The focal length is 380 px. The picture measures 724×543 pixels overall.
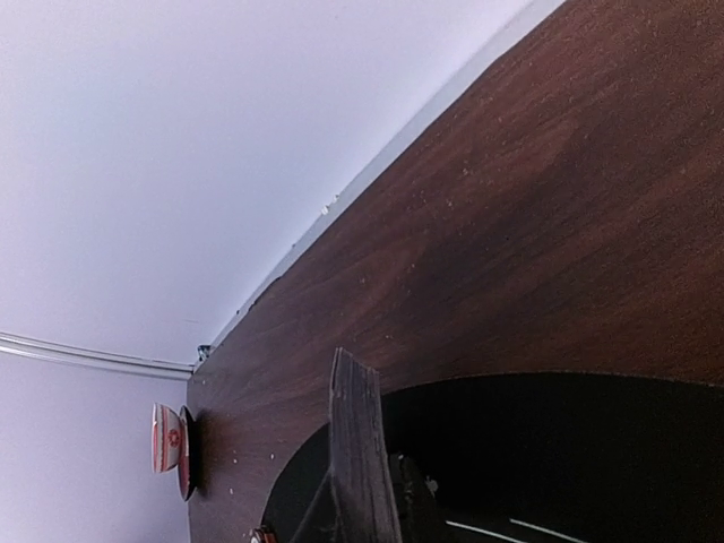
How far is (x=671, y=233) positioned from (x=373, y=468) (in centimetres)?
9.3

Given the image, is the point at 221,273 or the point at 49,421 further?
the point at 49,421

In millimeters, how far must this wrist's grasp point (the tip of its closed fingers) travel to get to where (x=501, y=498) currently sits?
41

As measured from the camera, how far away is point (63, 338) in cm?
55.5

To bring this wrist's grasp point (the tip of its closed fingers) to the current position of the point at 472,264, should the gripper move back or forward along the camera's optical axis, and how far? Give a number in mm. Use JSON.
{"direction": "forward", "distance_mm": 40}

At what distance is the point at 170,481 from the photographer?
2.011 feet

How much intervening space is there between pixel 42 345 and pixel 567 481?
0.855 m

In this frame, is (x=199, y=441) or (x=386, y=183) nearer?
(x=386, y=183)

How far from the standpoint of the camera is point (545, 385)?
0.095 meters

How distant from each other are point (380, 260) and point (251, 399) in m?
0.203

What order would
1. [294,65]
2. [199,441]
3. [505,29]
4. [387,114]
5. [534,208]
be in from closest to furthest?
[534,208]
[505,29]
[294,65]
[387,114]
[199,441]

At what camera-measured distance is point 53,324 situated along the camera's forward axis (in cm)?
48.5

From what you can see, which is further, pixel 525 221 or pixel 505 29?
pixel 505 29

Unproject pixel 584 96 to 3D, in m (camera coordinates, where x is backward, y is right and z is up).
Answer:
(-0.100, 0.069, 0.054)

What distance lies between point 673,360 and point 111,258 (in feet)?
1.346

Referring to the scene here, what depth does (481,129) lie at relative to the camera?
5.45 inches

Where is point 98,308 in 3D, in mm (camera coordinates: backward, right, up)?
(-434, -366, -54)

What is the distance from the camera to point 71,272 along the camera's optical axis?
1.107 feet

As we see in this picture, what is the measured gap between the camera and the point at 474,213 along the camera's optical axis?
0.443ft

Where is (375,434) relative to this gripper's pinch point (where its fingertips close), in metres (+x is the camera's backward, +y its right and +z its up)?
(-0.003, 0.000, 0.010)

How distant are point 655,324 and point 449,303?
0.075m

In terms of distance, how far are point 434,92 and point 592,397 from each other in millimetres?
150

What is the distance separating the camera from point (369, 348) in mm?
175

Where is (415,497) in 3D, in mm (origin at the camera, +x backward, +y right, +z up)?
(-72, 10, -49)

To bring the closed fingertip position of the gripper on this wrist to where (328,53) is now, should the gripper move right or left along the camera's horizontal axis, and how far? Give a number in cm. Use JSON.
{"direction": "left", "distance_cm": 2.0}

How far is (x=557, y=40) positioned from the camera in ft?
0.361

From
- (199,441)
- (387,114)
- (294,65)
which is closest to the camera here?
(294,65)
